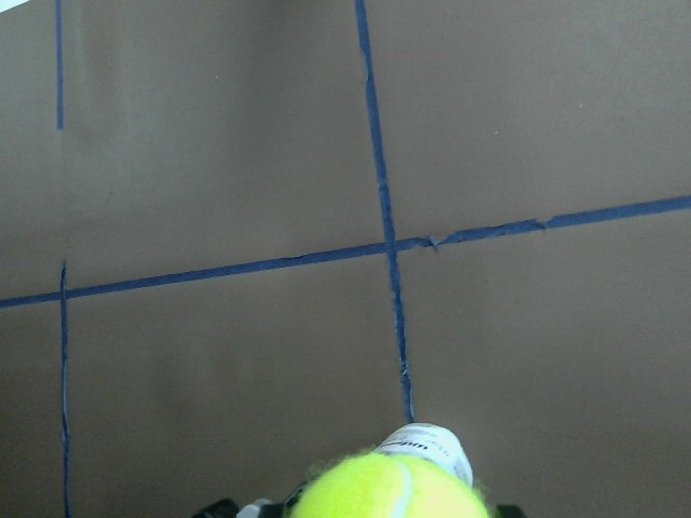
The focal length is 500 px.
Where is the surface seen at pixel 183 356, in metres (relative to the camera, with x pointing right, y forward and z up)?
(-0.171, 0.521, -0.104)

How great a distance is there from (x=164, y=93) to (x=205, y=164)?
106 millimetres

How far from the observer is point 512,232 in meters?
0.421

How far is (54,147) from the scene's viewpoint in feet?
2.021

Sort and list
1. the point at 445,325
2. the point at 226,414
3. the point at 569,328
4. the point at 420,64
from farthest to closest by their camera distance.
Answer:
the point at 226,414
the point at 420,64
the point at 445,325
the point at 569,328

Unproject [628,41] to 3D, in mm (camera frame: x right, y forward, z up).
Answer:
(229, 404, 175)

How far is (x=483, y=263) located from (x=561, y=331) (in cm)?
8.2

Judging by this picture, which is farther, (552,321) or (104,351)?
(104,351)

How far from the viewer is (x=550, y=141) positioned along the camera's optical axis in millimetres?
418

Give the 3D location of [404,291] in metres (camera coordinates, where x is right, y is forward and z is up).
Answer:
(0.052, 0.447, -0.031)

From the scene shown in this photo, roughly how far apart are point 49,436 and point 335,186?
0.441 meters

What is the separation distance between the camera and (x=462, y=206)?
437 millimetres

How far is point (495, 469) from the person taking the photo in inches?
16.01

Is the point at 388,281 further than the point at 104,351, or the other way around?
the point at 104,351

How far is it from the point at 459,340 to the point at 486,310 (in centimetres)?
3.5

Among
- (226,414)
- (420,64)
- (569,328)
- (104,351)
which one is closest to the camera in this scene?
(569,328)

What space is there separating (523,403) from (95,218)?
49.8 cm

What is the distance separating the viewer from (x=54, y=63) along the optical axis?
0.631 metres

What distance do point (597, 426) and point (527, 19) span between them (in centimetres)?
34.3

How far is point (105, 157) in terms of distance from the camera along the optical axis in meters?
0.586

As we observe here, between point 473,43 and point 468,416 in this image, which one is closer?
point 468,416

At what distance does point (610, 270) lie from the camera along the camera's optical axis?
39.3 cm

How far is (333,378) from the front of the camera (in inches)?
18.22
